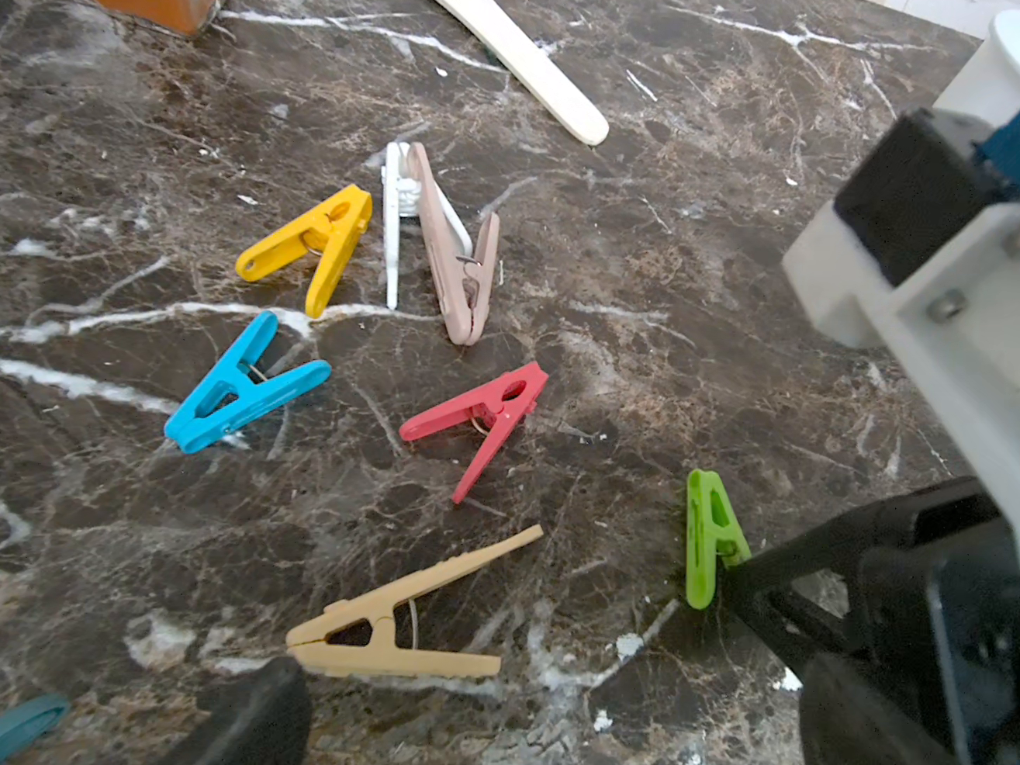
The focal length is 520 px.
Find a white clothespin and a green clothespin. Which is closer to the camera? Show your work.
White clothespin: at (399, 188), depth: about 21.4 cm
Green clothespin: at (714, 534), depth: about 19.0 cm
Comparison: 19.0 < 21.4
Closer: green clothespin
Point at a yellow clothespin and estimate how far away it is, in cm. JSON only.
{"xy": [326, 230], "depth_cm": 19.9}
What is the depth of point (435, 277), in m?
0.20
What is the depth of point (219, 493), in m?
0.16
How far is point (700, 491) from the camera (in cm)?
19.7
